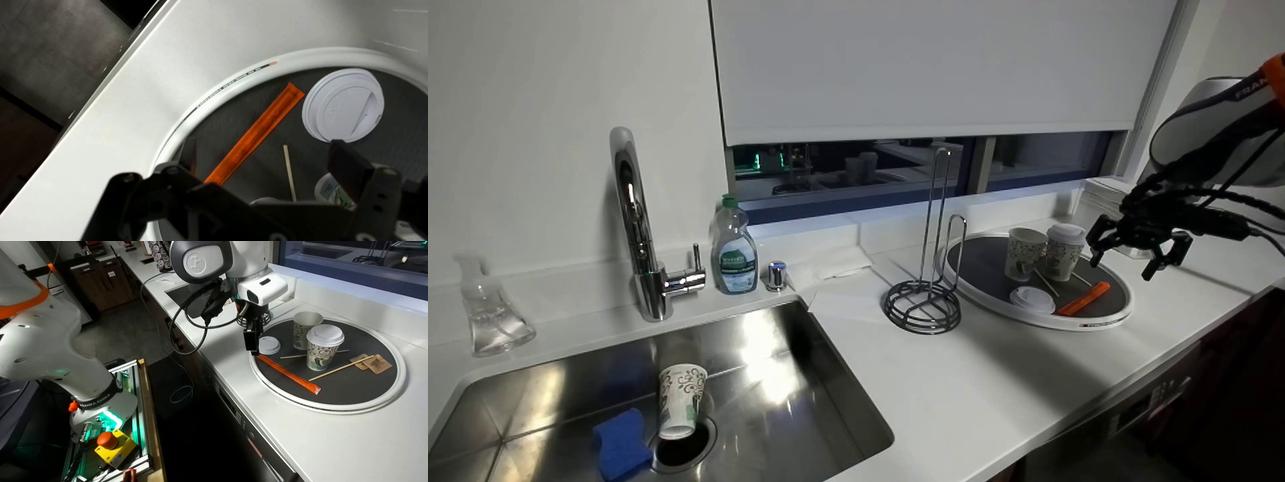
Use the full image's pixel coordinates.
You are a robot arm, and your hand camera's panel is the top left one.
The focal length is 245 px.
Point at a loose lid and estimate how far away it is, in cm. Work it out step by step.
Location: (343, 103)
Edges: (303, 105), (384, 105)
Size in pixels = 384 - 303 = 81 px
Actual size ≈ 9.1 cm
Depth = focal length * actual size / size in pixels = 245 * 9.1 / 81 = 27.5 cm
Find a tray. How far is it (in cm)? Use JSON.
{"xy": [228, 130], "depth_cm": 28.8}
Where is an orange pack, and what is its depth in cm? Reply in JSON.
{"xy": [256, 136], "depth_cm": 29.1}
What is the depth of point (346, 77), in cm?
26.2
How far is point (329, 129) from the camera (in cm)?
27.9
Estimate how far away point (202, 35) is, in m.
0.256
